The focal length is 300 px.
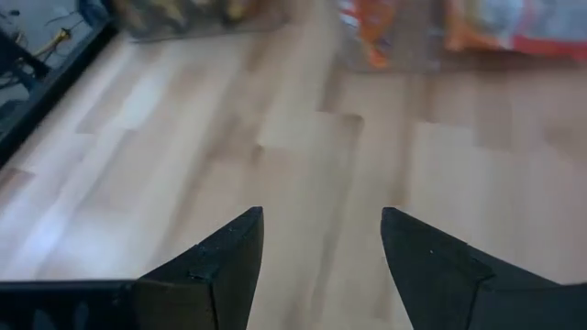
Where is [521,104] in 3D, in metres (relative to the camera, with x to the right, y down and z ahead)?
(0.177, -0.049, 0.231)

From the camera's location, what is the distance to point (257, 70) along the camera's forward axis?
313 mm

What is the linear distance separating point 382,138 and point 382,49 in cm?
8.6

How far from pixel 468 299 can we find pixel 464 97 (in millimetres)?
228

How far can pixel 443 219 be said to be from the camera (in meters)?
0.20

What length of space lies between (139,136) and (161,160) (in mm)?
47

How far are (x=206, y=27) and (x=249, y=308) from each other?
35.5cm

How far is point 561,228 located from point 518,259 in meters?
0.04

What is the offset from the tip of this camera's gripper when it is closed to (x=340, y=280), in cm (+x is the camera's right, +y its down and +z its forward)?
(1.9, 5.4, 8.3)

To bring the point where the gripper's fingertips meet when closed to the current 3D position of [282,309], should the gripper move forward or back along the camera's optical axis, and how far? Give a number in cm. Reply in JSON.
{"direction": "forward", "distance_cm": 8.0}

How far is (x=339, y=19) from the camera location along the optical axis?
0.26 metres

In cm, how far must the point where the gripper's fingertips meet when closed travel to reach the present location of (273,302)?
11.1

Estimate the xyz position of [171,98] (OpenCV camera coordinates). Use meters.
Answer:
(-0.133, -0.074, 0.317)

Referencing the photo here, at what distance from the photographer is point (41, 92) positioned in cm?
34.5

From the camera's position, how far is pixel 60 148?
310mm

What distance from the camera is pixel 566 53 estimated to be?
0.23m

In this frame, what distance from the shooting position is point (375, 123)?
249 mm

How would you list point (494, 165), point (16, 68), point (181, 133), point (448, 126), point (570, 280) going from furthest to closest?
point (16, 68), point (181, 133), point (448, 126), point (494, 165), point (570, 280)

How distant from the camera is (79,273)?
0.23 meters

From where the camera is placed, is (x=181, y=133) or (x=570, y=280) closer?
(x=570, y=280)

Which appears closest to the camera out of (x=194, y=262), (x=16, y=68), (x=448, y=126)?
(x=194, y=262)

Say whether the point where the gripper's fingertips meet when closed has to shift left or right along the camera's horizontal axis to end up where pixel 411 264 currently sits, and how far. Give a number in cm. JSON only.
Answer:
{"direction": "right", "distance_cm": 2.2}

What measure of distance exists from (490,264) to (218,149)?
0.23 m

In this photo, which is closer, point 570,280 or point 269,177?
point 570,280

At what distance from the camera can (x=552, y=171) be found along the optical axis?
200mm

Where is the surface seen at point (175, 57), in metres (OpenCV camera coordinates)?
(-0.144, -0.132, 0.354)
